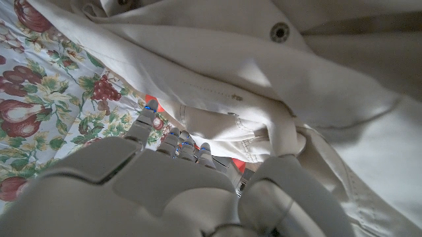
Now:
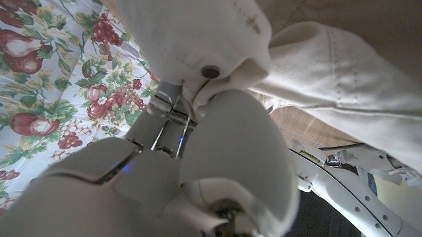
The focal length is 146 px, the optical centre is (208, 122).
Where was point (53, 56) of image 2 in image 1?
[52, 118]
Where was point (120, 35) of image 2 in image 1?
[120, 91]
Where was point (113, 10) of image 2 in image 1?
[113, 72]
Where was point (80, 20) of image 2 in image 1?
[82, 82]
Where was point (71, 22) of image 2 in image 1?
[73, 85]
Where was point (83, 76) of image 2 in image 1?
[79, 133]
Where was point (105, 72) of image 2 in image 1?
[101, 126]
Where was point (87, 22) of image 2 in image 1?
[88, 84]
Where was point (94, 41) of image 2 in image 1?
[93, 100]
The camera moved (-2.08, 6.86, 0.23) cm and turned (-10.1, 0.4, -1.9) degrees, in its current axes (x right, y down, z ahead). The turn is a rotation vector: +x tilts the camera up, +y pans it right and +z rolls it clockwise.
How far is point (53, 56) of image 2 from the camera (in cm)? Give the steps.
Match in image 1: (52, 118)
Lens distortion: small, but non-square pixels can throw off triangulation
Estimated depth: about 40.2 cm
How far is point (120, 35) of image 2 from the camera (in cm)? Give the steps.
Match in image 1: (120, 91)
Lens distortion: small, but non-square pixels can throw off triangulation
Estimated depth: about 50.5 cm
